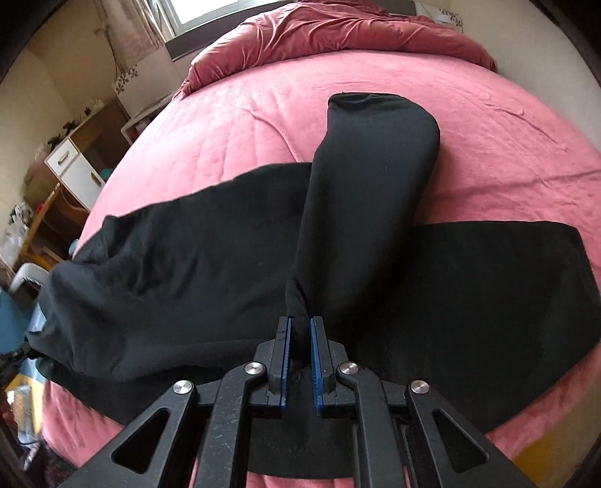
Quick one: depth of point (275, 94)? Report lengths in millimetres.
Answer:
414
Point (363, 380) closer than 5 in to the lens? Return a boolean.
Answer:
True
